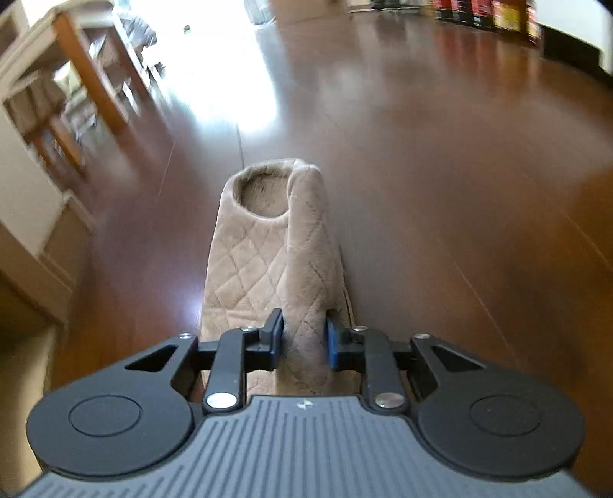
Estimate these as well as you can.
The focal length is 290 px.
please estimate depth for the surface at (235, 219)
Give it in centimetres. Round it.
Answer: 18
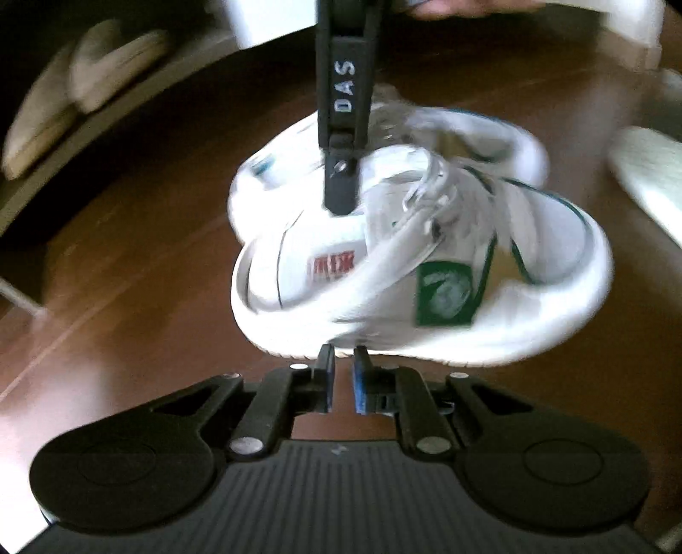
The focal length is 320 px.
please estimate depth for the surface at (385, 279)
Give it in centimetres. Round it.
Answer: 13
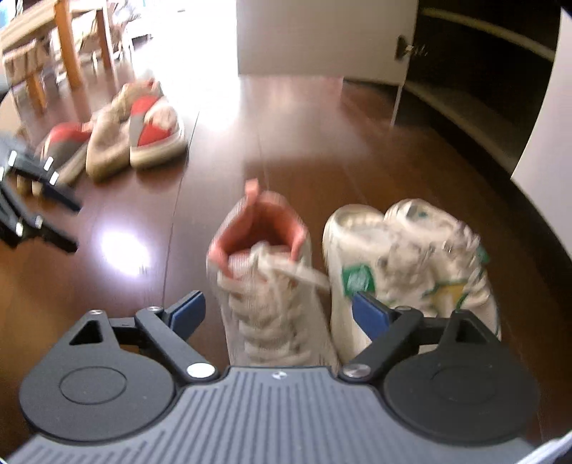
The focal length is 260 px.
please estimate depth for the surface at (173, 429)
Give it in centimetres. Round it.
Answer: 4
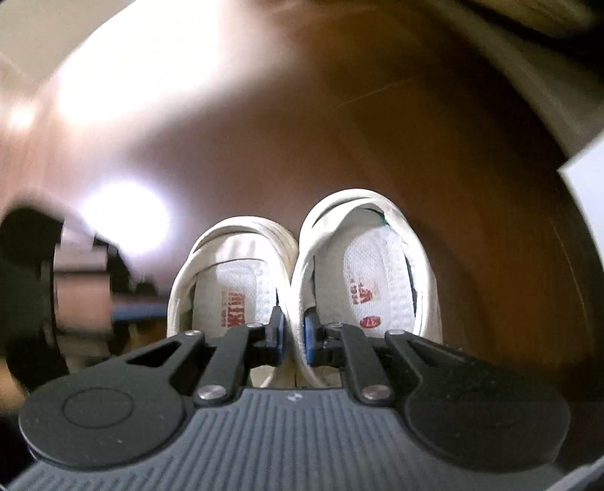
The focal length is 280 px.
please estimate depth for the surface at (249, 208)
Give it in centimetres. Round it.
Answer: 23
